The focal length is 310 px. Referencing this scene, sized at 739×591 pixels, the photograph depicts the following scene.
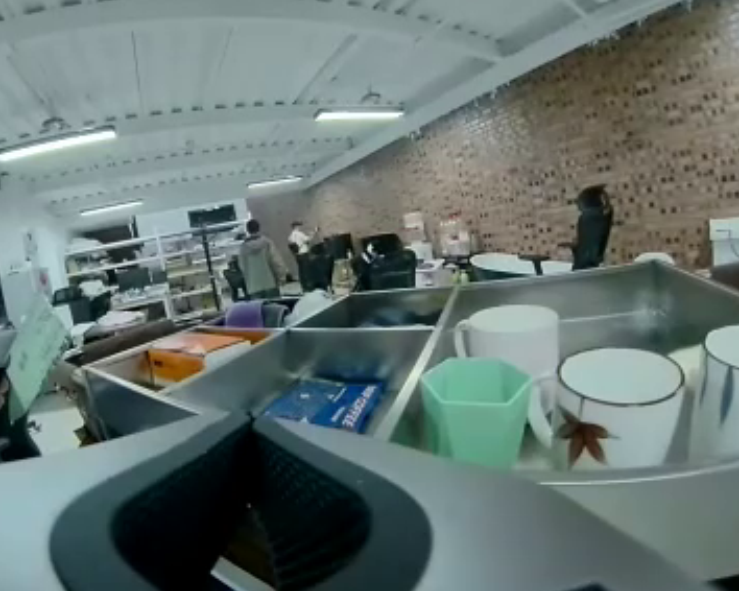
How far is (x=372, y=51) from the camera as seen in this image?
253.8 centimetres

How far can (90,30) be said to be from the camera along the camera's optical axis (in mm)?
921

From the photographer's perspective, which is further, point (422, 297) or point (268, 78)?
point (268, 78)

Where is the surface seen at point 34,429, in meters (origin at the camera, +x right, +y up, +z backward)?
(-2.550, -1.222, -1.521)

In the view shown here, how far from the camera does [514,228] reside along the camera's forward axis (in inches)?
136.15

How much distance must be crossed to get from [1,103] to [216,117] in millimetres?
2133

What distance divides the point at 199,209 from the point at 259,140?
121.6cm

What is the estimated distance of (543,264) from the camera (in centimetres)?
233.7

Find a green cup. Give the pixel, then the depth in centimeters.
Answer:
(474, 414), 18.8 centimeters

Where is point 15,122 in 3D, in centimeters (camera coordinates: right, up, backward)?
(-302.8, 155.3, -136.5)

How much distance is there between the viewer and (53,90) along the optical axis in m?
1.34

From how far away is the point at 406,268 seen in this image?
2.40 m

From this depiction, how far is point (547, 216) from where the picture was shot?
3154 millimetres

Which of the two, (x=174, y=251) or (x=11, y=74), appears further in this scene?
(x=174, y=251)

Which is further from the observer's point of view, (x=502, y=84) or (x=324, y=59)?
(x=502, y=84)

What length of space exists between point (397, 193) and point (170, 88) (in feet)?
10.37

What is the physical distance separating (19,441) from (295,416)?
1577 millimetres

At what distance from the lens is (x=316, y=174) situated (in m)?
4.22
